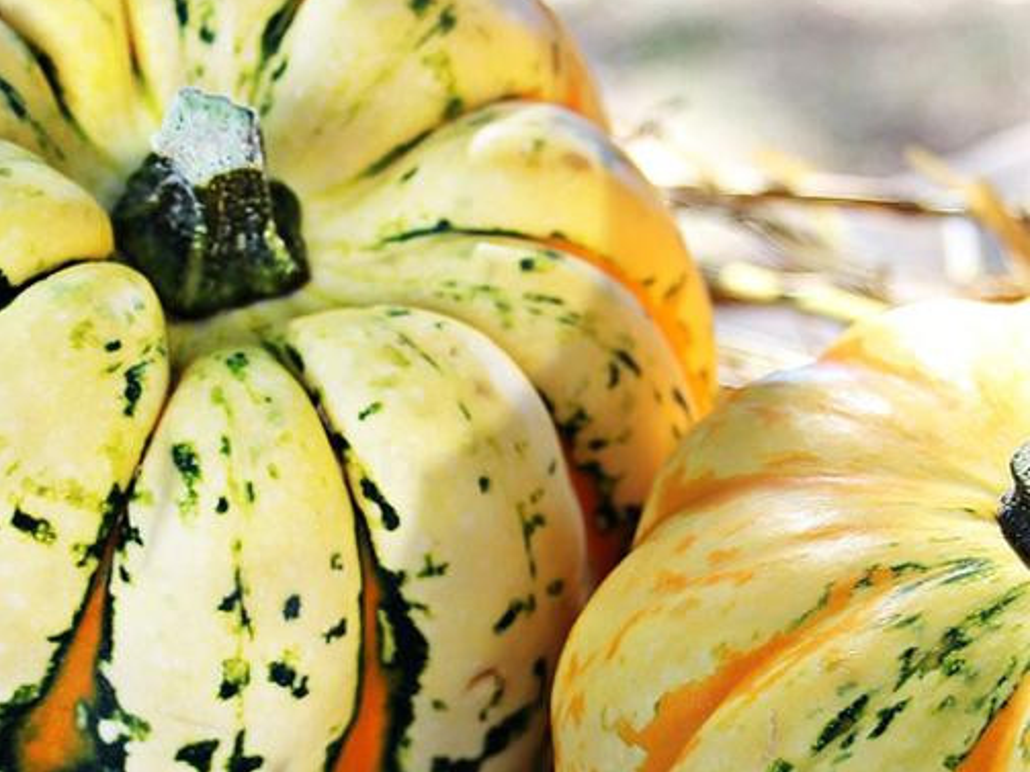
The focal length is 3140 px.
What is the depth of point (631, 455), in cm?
45.0
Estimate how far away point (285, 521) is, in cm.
40.9
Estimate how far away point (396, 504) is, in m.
0.418
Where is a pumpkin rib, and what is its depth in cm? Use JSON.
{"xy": [426, 578], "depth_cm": 42.0}
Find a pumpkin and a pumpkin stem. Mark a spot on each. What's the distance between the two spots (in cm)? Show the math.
Pumpkin: pixel (832, 752), depth ≈ 37.8 cm
Pumpkin stem: pixel (209, 211), depth ≈ 42.7 cm
Difference across the image ≈ 10.5 cm
Depth difference = 42.7 - 37.8 = 4.9 cm
Total distance = √(difference across the image² + depth difference²) = √(10.5² + 4.9²) = 11.6 cm
